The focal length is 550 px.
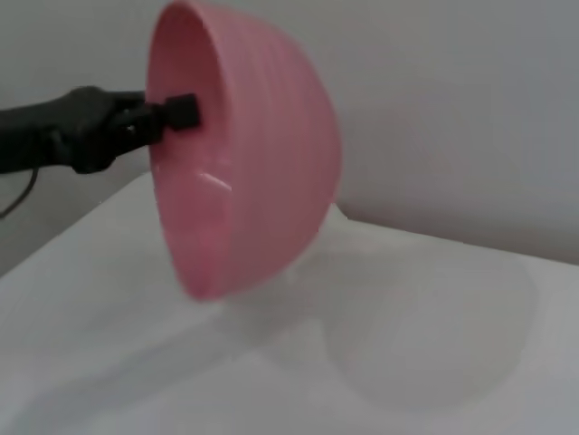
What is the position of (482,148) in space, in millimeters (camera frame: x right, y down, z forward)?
(137, -52, 404)

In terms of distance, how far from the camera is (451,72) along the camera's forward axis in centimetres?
37.7

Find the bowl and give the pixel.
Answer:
[254,199]

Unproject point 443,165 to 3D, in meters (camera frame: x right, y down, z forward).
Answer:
(0.118, -0.043, 0.440)

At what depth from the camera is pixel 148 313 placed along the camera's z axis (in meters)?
0.527

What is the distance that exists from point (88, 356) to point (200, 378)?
133 millimetres

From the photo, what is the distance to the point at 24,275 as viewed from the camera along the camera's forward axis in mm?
672

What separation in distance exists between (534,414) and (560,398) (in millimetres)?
18

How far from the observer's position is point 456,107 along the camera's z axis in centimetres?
39.4

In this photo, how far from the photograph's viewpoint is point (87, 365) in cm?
49.3

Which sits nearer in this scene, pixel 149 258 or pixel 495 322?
pixel 495 322

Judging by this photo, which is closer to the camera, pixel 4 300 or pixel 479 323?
pixel 479 323

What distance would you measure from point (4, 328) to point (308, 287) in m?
0.347

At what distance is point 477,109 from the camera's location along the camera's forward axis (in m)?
0.385

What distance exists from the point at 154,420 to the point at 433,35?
0.340 metres

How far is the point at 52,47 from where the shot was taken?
698mm

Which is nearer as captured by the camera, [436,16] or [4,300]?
[436,16]

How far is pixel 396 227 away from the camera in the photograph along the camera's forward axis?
0.532 m
